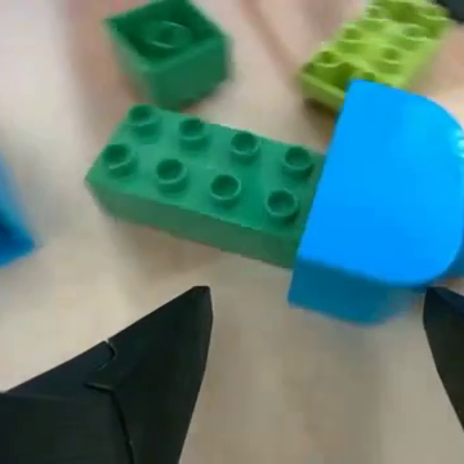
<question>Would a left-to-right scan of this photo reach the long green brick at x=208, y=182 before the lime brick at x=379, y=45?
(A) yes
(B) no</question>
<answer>A</answer>
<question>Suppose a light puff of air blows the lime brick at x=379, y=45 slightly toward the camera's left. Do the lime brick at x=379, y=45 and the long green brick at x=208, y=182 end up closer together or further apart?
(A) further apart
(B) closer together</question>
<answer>B</answer>
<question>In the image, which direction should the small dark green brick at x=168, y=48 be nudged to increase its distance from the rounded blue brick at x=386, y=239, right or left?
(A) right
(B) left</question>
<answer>B</answer>
